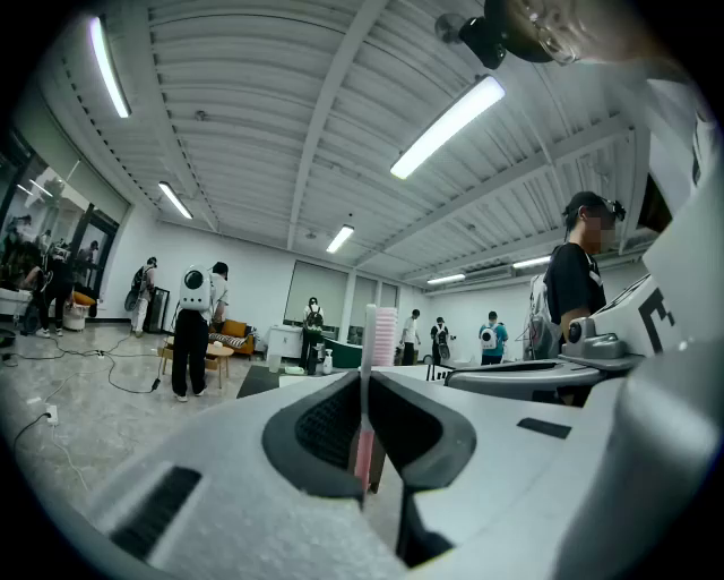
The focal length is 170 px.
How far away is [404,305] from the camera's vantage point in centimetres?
559.0

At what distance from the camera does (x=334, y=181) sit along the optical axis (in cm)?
209.6

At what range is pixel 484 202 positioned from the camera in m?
1.768

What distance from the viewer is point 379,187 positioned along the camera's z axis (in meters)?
2.115

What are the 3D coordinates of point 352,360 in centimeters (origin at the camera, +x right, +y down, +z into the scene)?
(-24.0, 180.3, 409.7)

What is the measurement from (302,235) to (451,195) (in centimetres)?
313.1

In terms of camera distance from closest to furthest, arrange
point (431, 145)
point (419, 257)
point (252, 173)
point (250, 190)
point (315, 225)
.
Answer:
point (431, 145) < point (252, 173) < point (250, 190) < point (315, 225) < point (419, 257)

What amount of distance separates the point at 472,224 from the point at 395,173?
183.0 centimetres

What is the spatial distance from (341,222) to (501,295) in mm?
4542

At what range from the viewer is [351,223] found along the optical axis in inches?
122.15

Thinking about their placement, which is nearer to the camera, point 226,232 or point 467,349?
point 226,232

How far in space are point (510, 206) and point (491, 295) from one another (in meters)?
3.100

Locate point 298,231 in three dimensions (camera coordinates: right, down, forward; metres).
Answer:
(-1.428, -1.288, 3.585)

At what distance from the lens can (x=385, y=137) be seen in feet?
4.525

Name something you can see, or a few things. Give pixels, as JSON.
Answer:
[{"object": "toothbrush", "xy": [384, 335]}]

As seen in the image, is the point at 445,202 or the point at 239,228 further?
the point at 239,228

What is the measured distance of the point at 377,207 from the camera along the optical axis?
256.0 cm

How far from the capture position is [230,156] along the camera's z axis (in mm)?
1584
